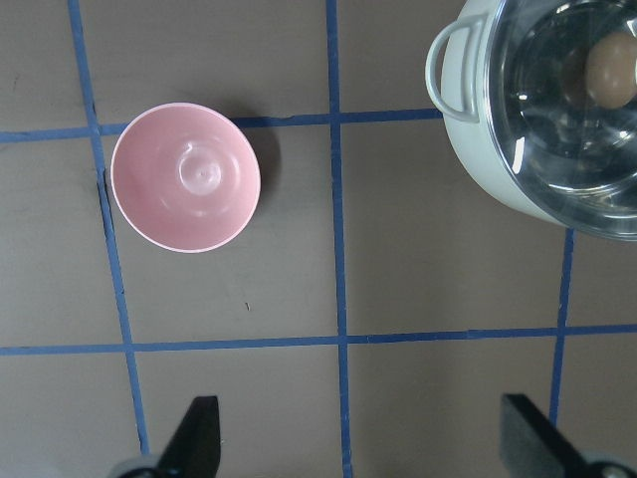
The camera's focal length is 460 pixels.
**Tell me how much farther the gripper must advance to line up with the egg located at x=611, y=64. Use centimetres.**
22.0

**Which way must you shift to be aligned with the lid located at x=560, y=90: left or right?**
right

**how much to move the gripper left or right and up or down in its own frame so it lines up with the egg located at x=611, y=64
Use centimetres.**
right: 21.7 / up: 17.5

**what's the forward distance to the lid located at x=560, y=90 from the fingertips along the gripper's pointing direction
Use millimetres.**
246

